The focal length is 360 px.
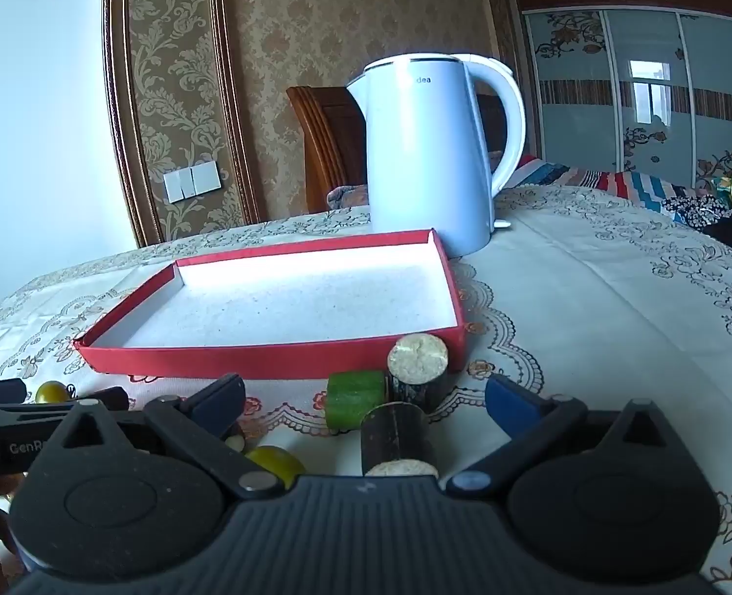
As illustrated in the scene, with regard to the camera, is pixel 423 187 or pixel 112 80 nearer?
pixel 423 187

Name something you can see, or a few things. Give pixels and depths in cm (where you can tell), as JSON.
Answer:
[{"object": "red tray", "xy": [258, 356], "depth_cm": 23.3}, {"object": "green fruit", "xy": [274, 463]}, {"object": "green cucumber chunk", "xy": [355, 399], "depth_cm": 18.5}]

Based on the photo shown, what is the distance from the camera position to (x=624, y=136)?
2.50 metres

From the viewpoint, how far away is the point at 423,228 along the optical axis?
405 mm

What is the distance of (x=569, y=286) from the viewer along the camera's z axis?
0.30 meters

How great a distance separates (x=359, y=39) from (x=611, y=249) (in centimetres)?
151.1

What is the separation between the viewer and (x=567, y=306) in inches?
10.80

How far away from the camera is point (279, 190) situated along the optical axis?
127.2 centimetres

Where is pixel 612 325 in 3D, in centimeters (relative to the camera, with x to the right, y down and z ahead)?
(19.5, 2.3, 24.0)

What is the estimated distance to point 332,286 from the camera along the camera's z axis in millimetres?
364

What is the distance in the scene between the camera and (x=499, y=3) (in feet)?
6.78

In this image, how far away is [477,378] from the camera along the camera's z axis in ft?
0.72

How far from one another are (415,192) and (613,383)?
287 millimetres

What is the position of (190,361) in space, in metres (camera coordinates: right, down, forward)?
(-0.128, 0.048, 0.242)

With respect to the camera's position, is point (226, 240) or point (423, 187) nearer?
point (423, 187)

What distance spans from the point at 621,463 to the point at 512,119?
43.1 centimetres

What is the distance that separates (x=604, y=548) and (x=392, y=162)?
405 mm

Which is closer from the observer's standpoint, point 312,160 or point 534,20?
point 312,160
